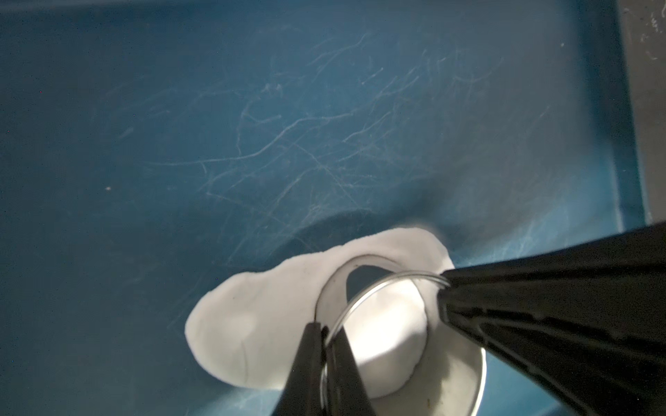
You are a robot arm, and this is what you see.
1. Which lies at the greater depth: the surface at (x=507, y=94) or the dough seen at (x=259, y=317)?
surface at (x=507, y=94)
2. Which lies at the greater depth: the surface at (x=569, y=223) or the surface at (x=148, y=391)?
surface at (x=569, y=223)
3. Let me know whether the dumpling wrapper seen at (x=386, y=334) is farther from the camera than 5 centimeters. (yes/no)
yes
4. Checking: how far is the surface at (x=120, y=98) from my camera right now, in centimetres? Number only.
10.6
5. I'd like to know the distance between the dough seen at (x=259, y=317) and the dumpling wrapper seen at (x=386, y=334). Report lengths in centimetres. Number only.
6.8
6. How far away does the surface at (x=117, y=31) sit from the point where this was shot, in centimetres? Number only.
10.5
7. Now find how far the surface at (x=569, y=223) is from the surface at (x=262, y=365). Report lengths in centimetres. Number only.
22.8
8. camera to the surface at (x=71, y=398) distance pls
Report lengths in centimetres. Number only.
10.8
